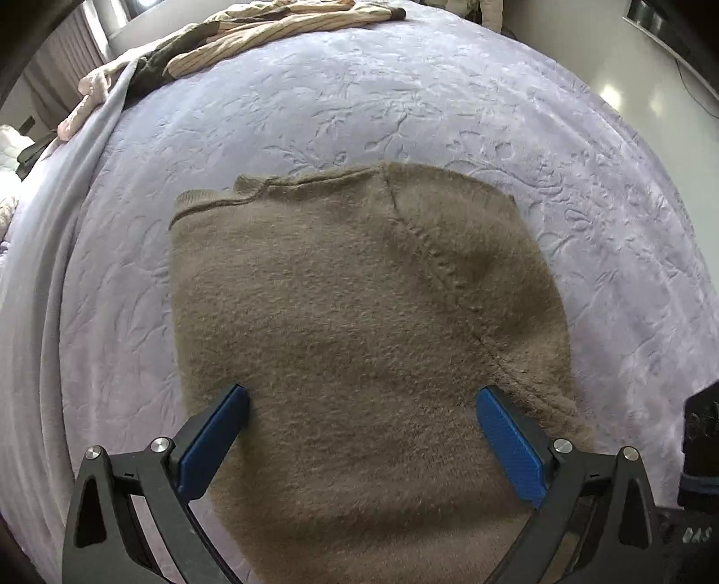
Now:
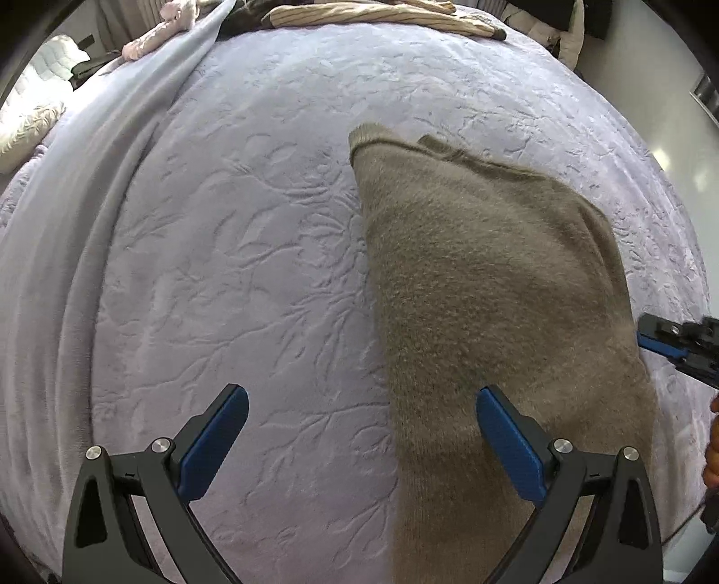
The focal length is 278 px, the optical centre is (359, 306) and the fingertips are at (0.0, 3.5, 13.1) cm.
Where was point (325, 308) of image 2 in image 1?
[181, 381]
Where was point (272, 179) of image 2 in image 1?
[145, 263]
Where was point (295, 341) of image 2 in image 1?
[168, 412]
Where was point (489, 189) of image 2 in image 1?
[296, 217]
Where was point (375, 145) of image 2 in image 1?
[179, 219]
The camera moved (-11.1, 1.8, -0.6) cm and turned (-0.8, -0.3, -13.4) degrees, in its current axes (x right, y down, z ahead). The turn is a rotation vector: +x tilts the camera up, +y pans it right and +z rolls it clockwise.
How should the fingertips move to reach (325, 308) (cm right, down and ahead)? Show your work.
Match in image 1: (181, 381)
Lens distortion: too large to triangulate
Depth ≈ 17.3 cm
Right of the camera = (x − centre x) × depth ÷ focal length = (325 − 359) × 17.3 ÷ 278 = -2.1 cm
Down from the camera = (y − centre y) × depth ÷ focal length = (308 − 306) × 17.3 ÷ 278 = 0.1 cm
From the fingertips = (right, down, depth) − fingertips = (-2.1, 0.1, 17.3) − (0.0, 3.5, 13.1) = (-2.1, -3.4, 4.2) cm
If I closed now, would that point be between the fingertips? no
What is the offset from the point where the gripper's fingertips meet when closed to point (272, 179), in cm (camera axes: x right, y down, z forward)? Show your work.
Match in image 1: (145, 263)
Lens distortion: too large to triangulate
Depth ≈ 20.3 cm
Right of the camera ≈ -7.1 cm
Down from the camera ≈ -10.4 cm
From the fingertips = (right, down, depth) − fingertips = (-7.1, -10.4, 20.3) − (0.0, 3.5, 13.1) = (-7.1, -13.9, 7.2) cm
If I closed now, would that point be between the fingertips? no
